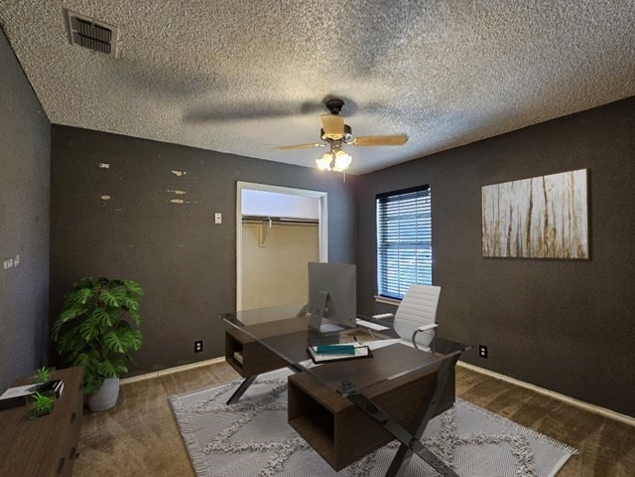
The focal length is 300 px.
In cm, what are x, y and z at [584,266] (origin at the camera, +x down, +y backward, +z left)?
(23, -240, -215)

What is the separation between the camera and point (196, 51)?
5.49ft

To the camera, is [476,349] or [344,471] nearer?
[344,471]

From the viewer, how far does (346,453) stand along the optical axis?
4.46ft

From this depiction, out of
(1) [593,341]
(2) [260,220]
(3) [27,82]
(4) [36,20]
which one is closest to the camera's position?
(4) [36,20]

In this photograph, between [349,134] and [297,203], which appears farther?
[297,203]

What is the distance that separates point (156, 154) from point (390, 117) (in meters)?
2.35

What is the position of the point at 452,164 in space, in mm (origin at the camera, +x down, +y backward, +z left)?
(-830, -3350, -1521)

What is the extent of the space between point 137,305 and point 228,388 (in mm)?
1063

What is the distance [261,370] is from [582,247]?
2706mm

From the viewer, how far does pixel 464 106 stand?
7.70 feet

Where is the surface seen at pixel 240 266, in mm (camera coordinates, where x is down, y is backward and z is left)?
(334, -3525, 909)

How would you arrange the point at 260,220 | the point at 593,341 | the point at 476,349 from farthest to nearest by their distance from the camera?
the point at 260,220 > the point at 476,349 > the point at 593,341

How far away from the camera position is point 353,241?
4.57 m

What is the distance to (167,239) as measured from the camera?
10.3 ft

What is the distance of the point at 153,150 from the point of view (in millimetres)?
3053

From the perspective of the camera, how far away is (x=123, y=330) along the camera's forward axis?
2.39 meters

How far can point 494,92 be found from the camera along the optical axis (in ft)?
6.99

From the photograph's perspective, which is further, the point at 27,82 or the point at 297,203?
the point at 297,203

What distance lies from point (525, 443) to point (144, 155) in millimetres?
3915

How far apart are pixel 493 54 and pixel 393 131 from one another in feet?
3.92

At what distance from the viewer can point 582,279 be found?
2.41m

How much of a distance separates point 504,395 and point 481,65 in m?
2.59
